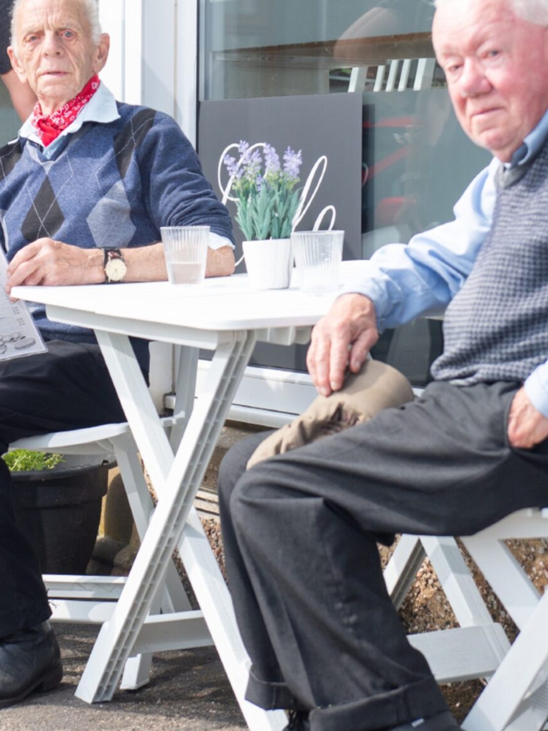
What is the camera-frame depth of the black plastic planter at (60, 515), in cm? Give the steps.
Edges: (63, 456), (62, 574)
Actual span parallel to the image plane ~ 27.5 cm
Span in pixels = sqrt((63 - 62)**2 + (574 - 456)**2) = 118 px
Focal length ~ 1610 px
Depth = focal length * actual span / span in pixels = 1610 * 27.5 / 118 = 375.2 cm
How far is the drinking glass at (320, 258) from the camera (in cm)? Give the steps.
Edges: (317, 229), (317, 294)
Actual span parallel to the image plane ~ 11.9 cm
Span in pixels = 294 - 229 = 65 px
Depth = focal length * actual span / span in pixels = 1610 * 11.9 / 65 = 294.8 cm
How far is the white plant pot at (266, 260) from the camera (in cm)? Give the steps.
Edges: (266, 239), (266, 289)
Actual span parallel to the image plane ~ 9.5 cm
Span in pixels = 289 - 239 = 50 px
Depth = focal length * actual span / span in pixels = 1610 * 9.5 / 50 = 305.9 cm
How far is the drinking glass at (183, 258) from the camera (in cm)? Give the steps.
Edges: (186, 226), (186, 283)
Actual span parallel to the image plane ~ 10.9 cm
Span in pixels = 283 - 226 = 57 px
Depth = focal length * actual span / span in pixels = 1610 * 10.9 / 57 = 307.9 cm
